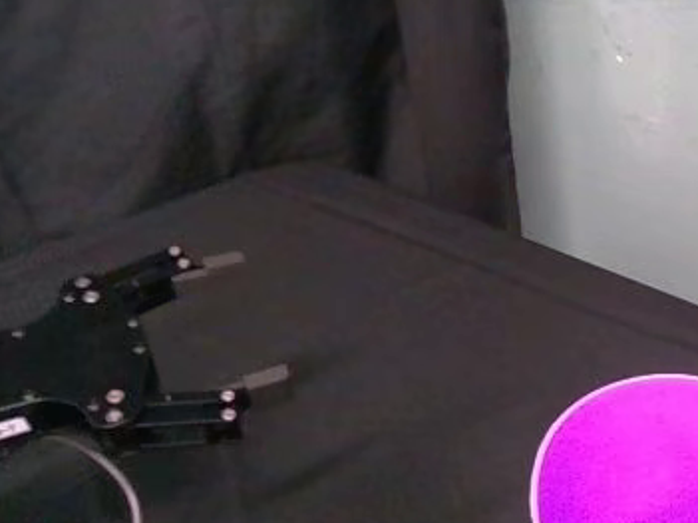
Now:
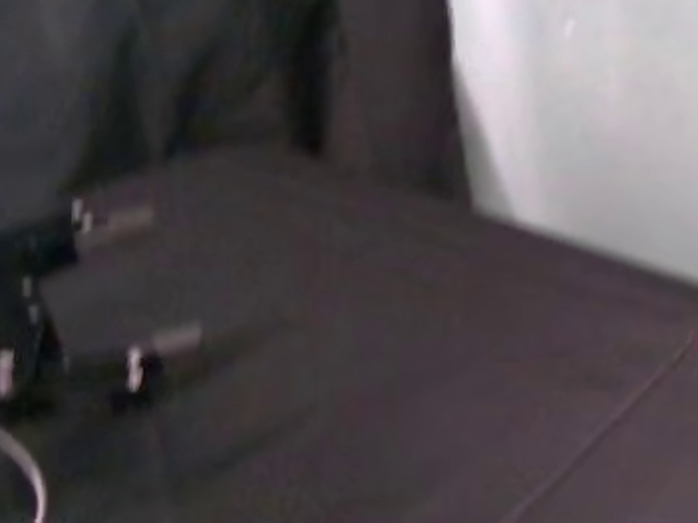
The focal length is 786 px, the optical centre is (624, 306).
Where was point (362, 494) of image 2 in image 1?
[421, 520]
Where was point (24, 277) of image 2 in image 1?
[129, 318]
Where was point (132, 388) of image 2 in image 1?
[226, 424]
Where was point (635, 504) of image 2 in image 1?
out of view
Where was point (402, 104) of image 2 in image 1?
[457, 130]
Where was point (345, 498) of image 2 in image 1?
out of view
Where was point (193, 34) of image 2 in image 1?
[264, 60]
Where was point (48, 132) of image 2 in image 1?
[127, 150]
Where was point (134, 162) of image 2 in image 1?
[202, 179]
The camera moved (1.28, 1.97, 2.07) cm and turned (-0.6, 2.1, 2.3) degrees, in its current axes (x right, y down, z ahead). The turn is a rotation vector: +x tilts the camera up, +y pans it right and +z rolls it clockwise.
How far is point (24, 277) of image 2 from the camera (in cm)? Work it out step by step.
Match in image 1: (129, 318)
Lens distortion: too large to triangulate
Depth: about 32.2 cm
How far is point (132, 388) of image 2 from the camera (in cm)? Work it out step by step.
Match in image 1: (226, 424)
Lens distortion: small
With the camera's turn undone = (226, 424) rotated by (0.6, -2.1, -2.3) degrees = (195, 435)
Disparity in x = 195 - 132 = 63 px
Pixels from centre = 195 - 624 = -429 px
Depth = (focal length * move right - pixels from centre * move ahead) / disparity = (786 * 1.28 - (-429) * 2.07) / 63 = (1006.08 - (-888.03)) / 63 = 1894.11 / 63 = 30.1 cm
